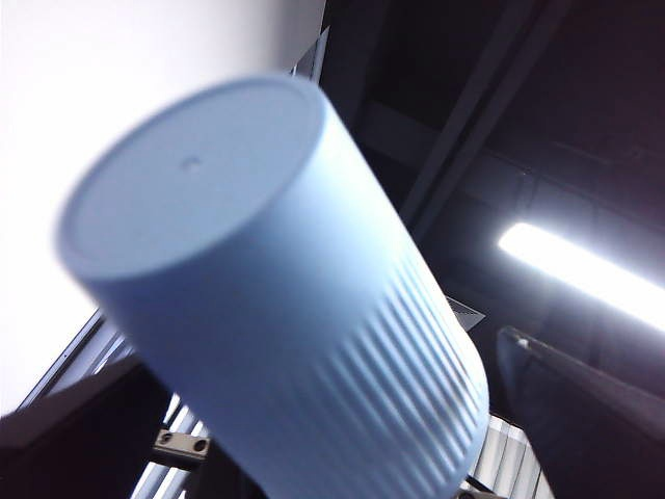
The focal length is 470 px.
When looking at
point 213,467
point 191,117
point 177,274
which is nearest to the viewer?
point 177,274

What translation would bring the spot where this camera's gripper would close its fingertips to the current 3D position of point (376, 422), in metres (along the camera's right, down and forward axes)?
(0.007, 0.008, -0.038)

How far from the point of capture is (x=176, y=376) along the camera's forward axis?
90 mm

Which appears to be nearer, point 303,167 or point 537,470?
point 303,167

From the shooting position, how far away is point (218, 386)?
0.292ft

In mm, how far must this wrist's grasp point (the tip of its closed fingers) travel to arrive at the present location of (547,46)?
2488

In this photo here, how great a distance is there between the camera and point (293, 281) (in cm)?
8.0

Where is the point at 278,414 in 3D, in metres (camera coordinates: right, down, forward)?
(-0.012, 0.032, 0.091)

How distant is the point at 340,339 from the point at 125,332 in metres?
0.04

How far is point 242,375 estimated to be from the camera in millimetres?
87

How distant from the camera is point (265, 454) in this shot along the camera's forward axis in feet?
0.32

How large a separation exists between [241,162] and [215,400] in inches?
1.81

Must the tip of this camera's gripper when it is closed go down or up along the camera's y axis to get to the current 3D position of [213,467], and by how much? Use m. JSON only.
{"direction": "down", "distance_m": 0.038}

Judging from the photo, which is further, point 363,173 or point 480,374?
point 480,374

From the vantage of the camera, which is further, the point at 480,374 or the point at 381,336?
the point at 480,374

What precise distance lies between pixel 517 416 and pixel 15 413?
0.344 ft

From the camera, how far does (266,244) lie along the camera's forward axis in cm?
7.7

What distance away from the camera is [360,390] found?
91 millimetres

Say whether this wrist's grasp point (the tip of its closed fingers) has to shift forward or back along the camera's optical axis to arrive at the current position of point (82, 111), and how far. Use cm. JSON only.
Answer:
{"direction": "forward", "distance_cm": 104.8}

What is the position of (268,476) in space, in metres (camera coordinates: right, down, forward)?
(-0.015, 0.049, 0.101)

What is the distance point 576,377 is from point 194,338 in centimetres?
7.5

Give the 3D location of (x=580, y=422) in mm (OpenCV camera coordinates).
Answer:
(45, 32, 89)

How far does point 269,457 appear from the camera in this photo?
0.10 meters

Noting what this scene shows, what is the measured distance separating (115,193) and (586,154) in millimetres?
3013

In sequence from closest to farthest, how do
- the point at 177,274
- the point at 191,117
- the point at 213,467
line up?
the point at 177,274 → the point at 191,117 → the point at 213,467

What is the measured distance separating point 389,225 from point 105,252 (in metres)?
0.05

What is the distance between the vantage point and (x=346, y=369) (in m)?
0.09
